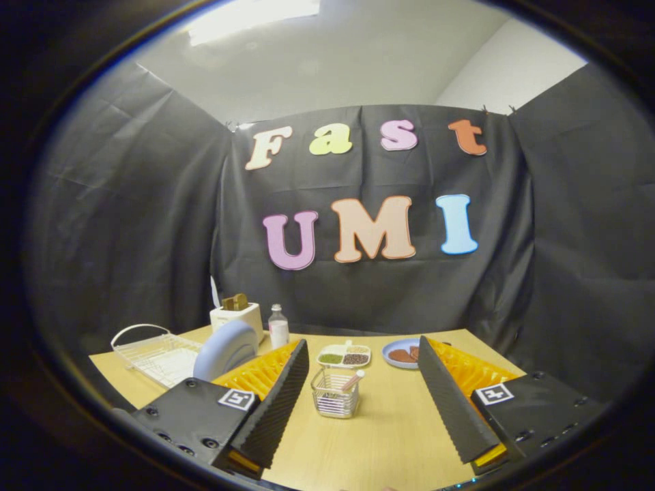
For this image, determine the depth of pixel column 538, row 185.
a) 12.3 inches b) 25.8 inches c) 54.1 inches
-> b) 25.8 inches
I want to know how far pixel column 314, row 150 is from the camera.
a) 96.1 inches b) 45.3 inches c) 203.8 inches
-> b) 45.3 inches
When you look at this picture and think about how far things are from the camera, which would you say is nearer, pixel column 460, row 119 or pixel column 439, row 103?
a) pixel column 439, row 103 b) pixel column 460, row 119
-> b) pixel column 460, row 119
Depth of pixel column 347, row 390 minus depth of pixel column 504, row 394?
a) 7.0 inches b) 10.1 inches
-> b) 10.1 inches
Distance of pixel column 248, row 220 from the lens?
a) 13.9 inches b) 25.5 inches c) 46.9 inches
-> c) 46.9 inches
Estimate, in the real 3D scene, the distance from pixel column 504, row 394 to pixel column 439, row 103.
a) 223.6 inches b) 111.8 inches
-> b) 111.8 inches
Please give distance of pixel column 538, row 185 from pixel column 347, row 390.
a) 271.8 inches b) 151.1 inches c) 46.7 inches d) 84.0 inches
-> c) 46.7 inches
